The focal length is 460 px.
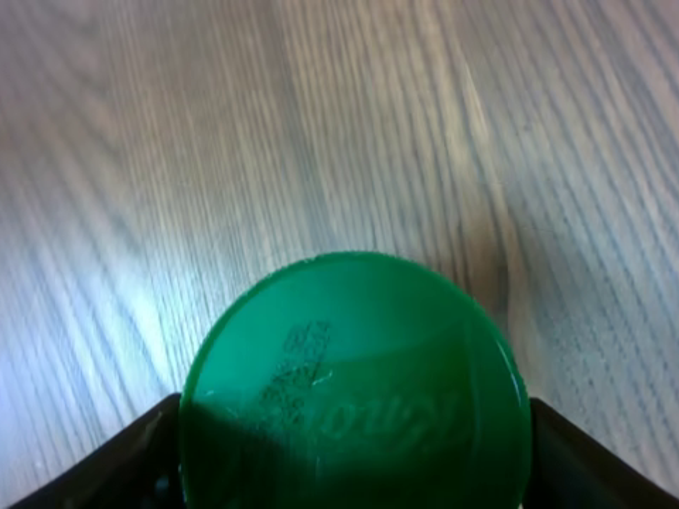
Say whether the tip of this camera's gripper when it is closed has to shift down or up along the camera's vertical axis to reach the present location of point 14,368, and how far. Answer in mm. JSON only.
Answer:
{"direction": "down", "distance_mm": 23}

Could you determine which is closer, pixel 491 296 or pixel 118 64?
pixel 491 296

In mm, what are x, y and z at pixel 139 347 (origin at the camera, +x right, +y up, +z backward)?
(-94, -44, -223)

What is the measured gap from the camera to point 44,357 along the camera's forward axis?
0.776ft

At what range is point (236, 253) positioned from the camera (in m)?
0.21

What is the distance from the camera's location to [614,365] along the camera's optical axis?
169 mm

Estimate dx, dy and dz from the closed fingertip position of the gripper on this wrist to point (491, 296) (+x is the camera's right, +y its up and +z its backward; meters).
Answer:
(0.056, 0.018, -0.087)

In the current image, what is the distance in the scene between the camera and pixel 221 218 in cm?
21.3

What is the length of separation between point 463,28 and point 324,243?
106 millimetres

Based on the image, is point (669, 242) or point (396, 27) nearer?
point (669, 242)

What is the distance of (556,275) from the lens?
17.5 centimetres

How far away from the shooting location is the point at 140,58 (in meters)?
0.22

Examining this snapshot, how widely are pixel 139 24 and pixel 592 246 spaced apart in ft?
0.75

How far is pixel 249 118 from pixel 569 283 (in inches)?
6.04

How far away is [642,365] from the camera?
16.6 cm

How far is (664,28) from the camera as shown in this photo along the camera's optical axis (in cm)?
16.5

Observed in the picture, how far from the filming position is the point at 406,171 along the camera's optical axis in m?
0.19

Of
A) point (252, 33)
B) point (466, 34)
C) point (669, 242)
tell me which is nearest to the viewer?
point (669, 242)

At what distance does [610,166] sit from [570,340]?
0.227 ft

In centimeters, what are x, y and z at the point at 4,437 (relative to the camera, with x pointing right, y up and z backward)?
(-16.9, -9.3, -24.2)

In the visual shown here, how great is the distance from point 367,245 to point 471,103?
7.2cm

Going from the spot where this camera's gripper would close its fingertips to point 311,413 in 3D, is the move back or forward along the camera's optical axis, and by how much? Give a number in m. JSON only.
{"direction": "back", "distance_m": 0.019}

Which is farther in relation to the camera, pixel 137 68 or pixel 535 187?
pixel 137 68

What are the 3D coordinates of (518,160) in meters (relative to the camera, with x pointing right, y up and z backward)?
(0.072, 0.038, -0.179)

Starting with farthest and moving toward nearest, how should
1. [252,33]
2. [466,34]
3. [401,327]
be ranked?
[252,33]
[466,34]
[401,327]

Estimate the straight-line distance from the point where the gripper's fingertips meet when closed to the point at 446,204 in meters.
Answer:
0.11

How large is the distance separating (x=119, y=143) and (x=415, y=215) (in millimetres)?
147
